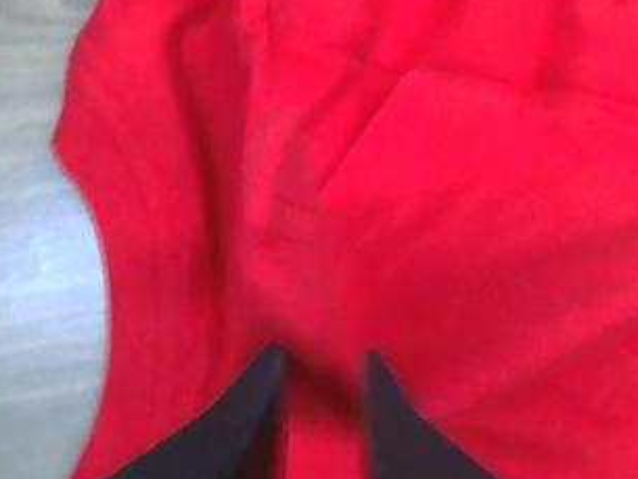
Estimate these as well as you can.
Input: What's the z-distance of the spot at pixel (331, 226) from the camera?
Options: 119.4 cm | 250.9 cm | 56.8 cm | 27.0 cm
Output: 27.0 cm
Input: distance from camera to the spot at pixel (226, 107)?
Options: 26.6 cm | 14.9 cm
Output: 26.6 cm
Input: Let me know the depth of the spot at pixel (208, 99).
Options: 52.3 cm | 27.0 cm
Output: 27.0 cm
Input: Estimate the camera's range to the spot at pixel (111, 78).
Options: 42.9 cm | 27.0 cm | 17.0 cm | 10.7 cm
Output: 27.0 cm
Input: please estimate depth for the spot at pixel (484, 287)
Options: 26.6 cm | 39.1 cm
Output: 26.6 cm
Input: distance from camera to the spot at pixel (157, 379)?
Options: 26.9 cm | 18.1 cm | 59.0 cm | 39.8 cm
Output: 26.9 cm
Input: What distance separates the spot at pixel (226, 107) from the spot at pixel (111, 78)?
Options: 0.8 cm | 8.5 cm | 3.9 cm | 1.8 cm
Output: 3.9 cm
